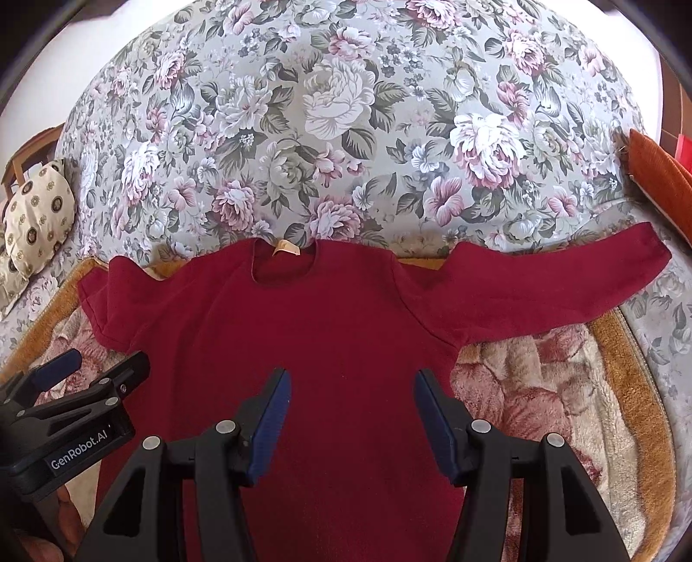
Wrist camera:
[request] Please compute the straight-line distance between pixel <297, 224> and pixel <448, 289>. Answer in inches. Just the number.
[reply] 8.9
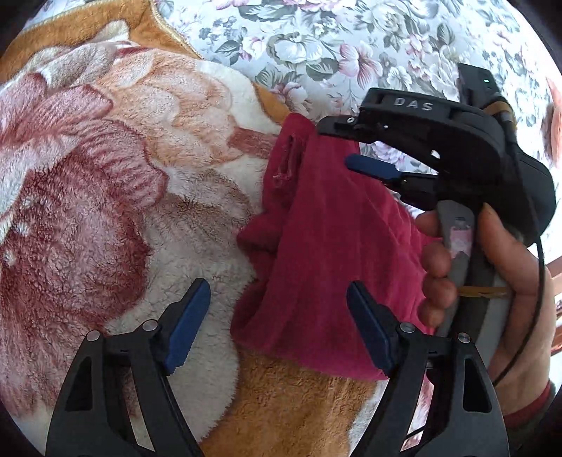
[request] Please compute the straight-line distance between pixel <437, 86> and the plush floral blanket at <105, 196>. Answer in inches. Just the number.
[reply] 15.8
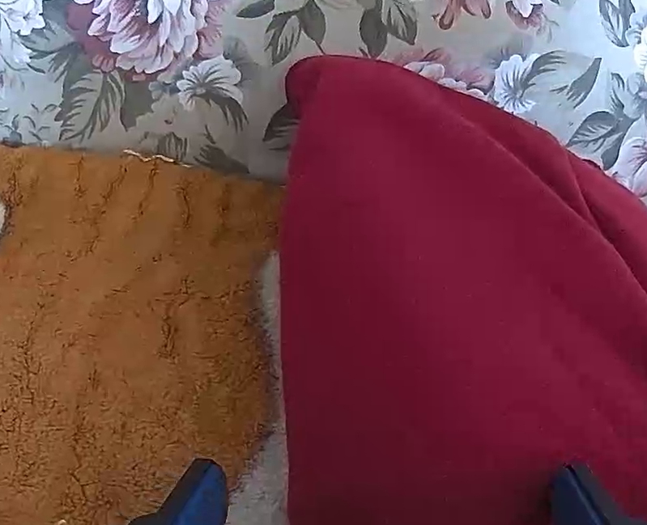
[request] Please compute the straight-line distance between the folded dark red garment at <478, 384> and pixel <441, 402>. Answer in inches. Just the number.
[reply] 0.4
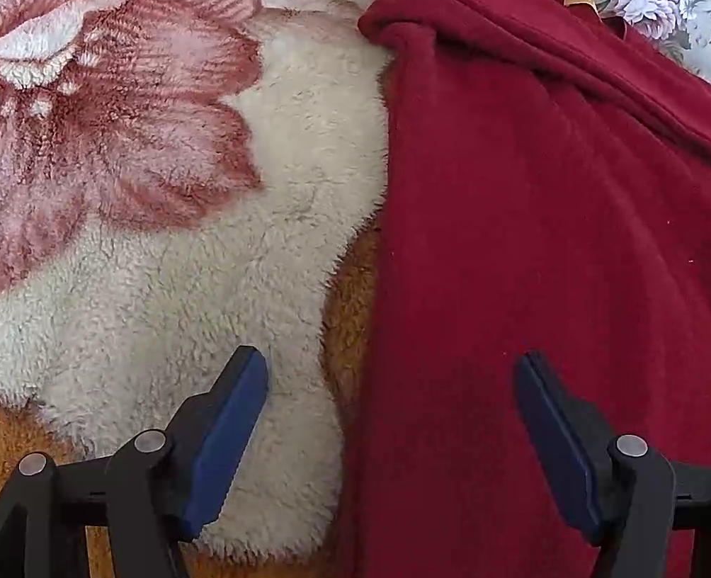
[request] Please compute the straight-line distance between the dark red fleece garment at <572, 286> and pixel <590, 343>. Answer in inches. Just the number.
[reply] 0.9
